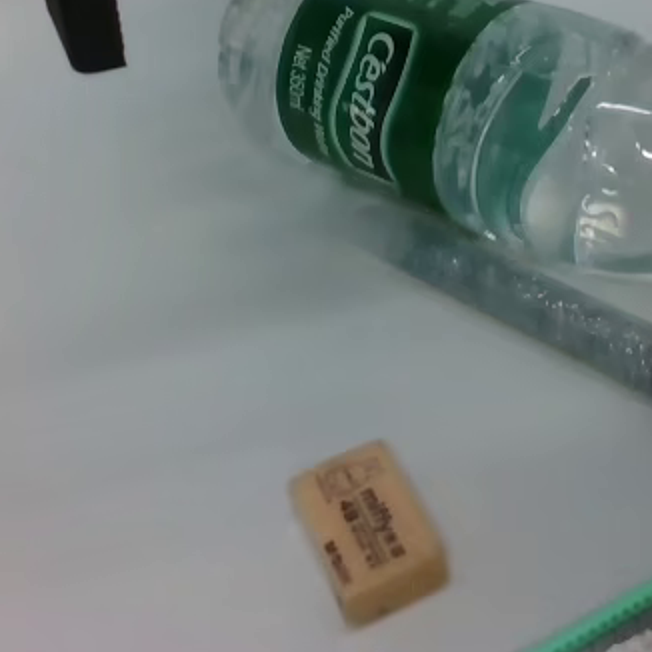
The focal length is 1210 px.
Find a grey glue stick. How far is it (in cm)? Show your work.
Location: (601, 331)
Edges: (571, 356), (598, 300)
Size in the image = sqrt((598 - 571)^2 + (356 - 300)^2) = 62 px
True size: about 1.4 cm
Distance from the camera = focal length * true size / size in the image = 1210 * 1.4 / 62 = 27.3 cm
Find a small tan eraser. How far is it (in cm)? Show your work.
Location: (367, 533)
Edges: (337, 457), (405, 604)
Size in the image = sqrt((405 - 337)^2 + (604 - 457)^2) = 162 px
True size: about 3.3 cm
Distance from the camera = focal length * true size / size in the image = 1210 * 3.3 / 162 = 24.6 cm
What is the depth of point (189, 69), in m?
0.402
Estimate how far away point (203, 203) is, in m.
0.346
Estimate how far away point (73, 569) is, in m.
0.256
